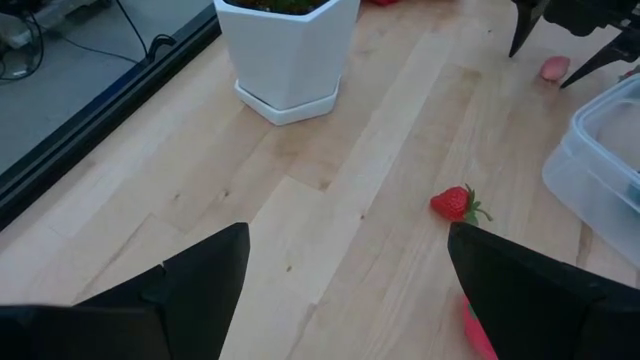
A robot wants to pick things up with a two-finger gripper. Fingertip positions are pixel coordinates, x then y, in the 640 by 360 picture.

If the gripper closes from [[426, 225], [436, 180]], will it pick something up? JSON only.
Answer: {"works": false, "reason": "slips"}

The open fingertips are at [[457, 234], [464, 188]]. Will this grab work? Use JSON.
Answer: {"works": true}

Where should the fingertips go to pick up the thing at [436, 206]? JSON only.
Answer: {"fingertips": [[451, 236], [455, 182]]}

